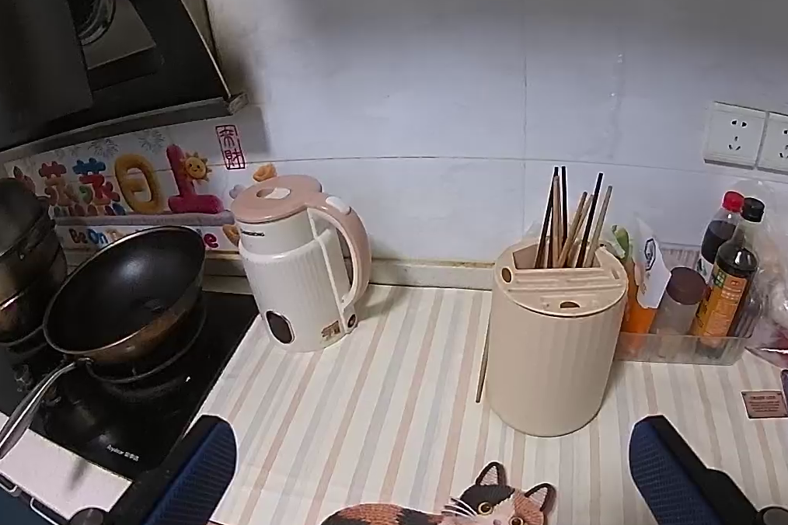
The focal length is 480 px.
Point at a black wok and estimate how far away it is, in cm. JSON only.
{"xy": [124, 297], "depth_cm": 71.1}
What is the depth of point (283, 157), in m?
0.699
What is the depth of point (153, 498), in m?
0.077
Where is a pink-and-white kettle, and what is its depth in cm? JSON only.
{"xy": [303, 273], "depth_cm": 62.2}
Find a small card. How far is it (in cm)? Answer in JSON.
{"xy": [767, 403], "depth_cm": 53.3}
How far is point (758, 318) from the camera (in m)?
0.556
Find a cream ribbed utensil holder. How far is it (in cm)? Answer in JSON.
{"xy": [556, 351], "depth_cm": 45.7}
